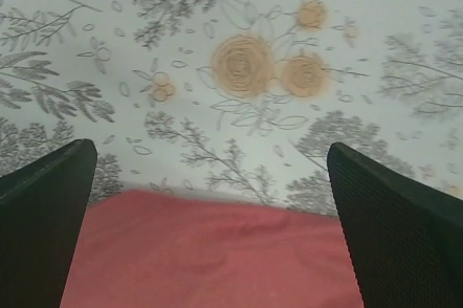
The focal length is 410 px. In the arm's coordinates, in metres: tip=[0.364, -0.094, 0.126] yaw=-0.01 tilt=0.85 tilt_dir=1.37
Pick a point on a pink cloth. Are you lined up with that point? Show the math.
Pink cloth: at (172, 272)
Spot straight below the gripper: (173, 121)
Gap right in the picture ≈ 0.000 m
Gap up in the picture ≈ -0.098 m
Picture right, in the arm's axes = (cos(yaw), sin(yaw)) = (cos(-0.01), sin(-0.01)) = (1.000, -0.010)
Picture up, in the arm's axes = (-sin(yaw), cos(yaw)) = (0.010, 1.000)
Move = gap right × picture right + gap up × picture up = 0.000 × (1.000, -0.010) + (-0.098) × (0.010, 1.000) = (-0.001, -0.098) m
New position = tip + move = (0.364, -0.094) + (-0.001, -0.098) = (0.363, -0.192) m
Length of the move = √((-0.001)² + (-0.098)²) = 0.098 m
Lined up (within 0.02 m)? 0.098 ≥ 0.02, so no
